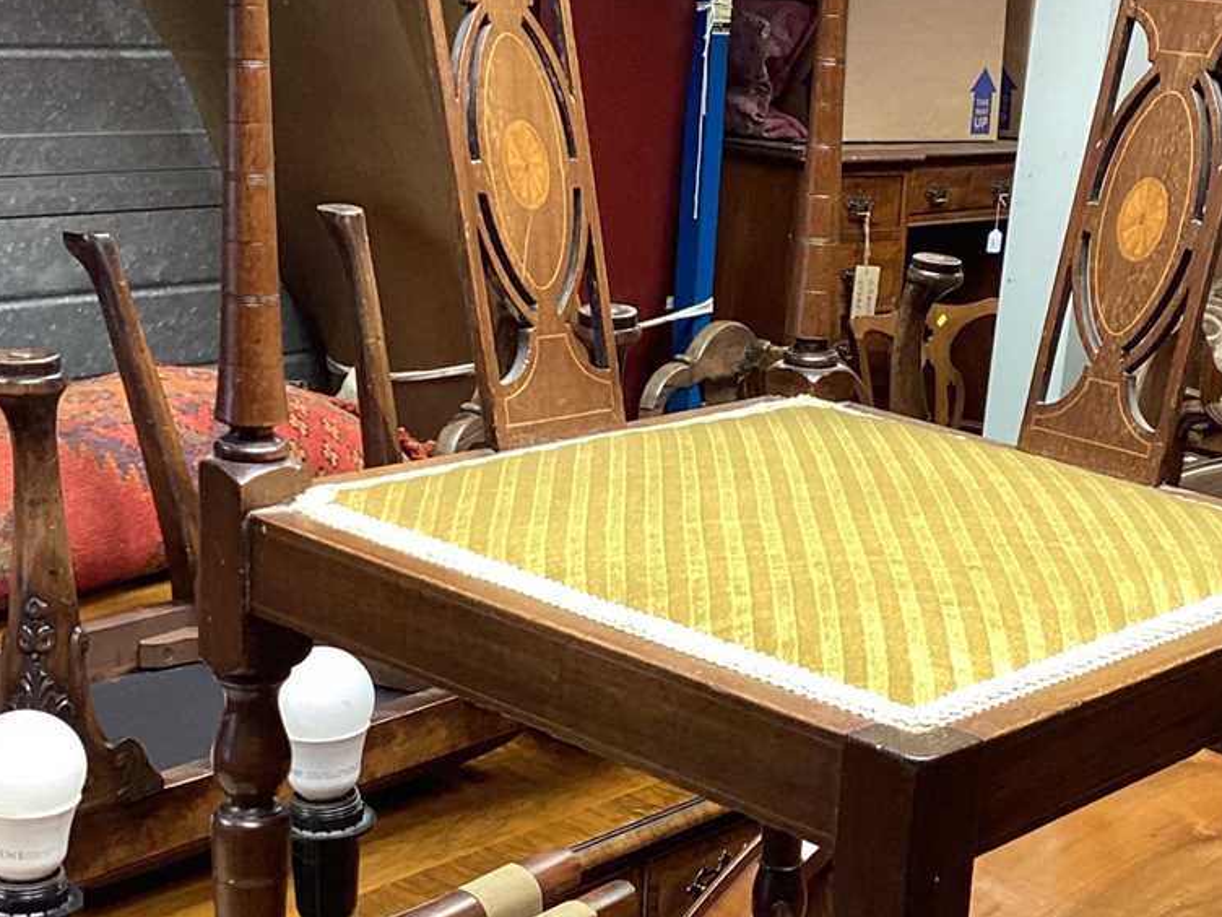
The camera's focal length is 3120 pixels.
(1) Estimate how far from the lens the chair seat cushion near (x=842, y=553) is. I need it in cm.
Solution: 154.5 cm
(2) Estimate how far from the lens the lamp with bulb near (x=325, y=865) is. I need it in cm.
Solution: 172.3 cm
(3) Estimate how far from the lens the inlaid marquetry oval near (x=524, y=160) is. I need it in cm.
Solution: 173.3 cm
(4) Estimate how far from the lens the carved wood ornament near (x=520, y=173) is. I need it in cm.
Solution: 173.1 cm
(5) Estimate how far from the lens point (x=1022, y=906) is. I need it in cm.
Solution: 210.4 cm
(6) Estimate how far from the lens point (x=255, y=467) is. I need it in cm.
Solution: 155.7 cm
